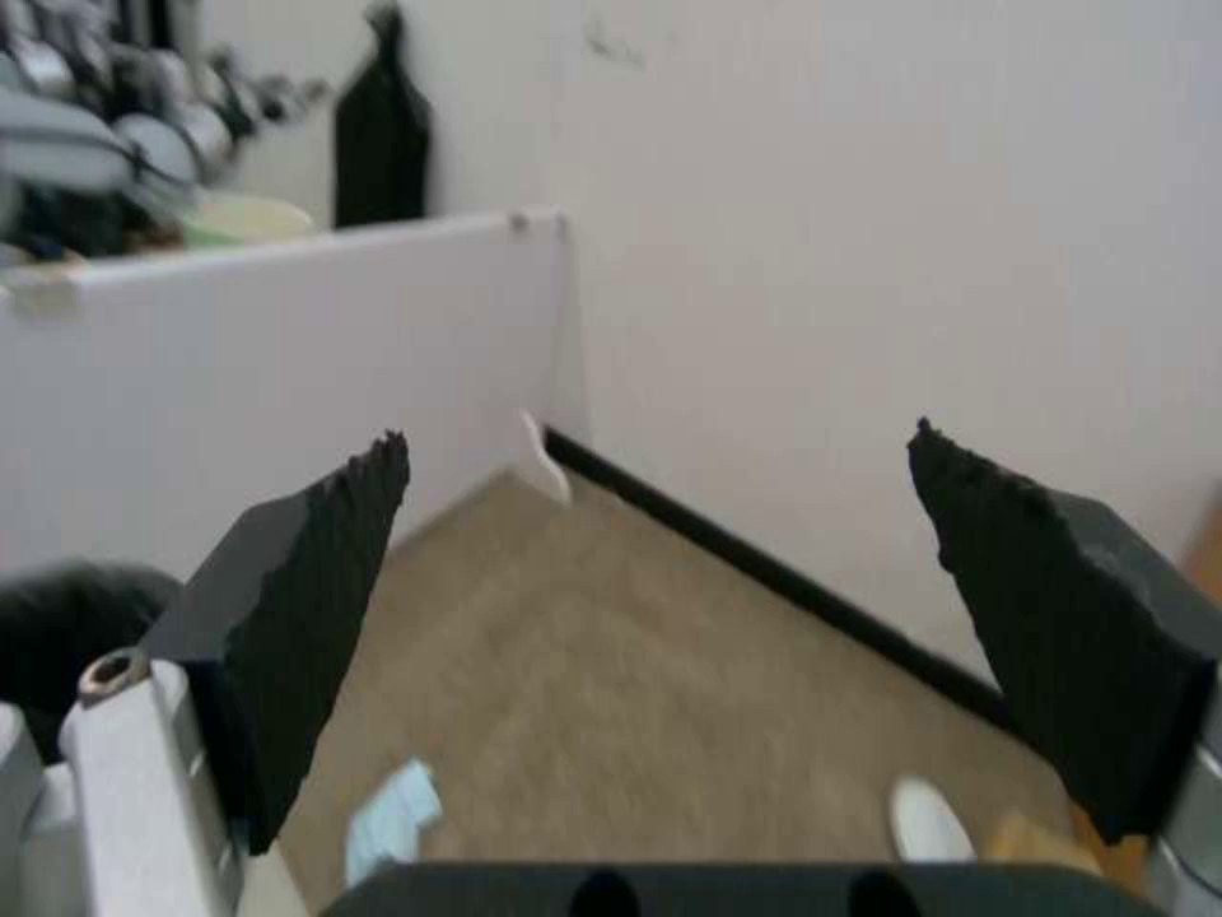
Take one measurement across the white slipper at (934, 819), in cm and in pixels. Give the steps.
Actual size ≈ 9.4 cm
Opposite edges: (891, 820), (958, 819)
Size in pixels = √((958 - 891)² + (820 - 819)²) = 67 px
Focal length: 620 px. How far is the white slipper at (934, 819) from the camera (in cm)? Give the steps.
Distance from the camera = focal length × actual size / size in pixels = 620 × 9.4 / 67 = 87.0 cm
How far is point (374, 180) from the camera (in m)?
1.484
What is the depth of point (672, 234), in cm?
119.0
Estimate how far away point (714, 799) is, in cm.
84.5
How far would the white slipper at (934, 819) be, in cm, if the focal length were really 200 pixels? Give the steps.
Distance from the camera = focal length × actual size / size in pixels = 200 × 9.4 / 67 = 28.1 cm
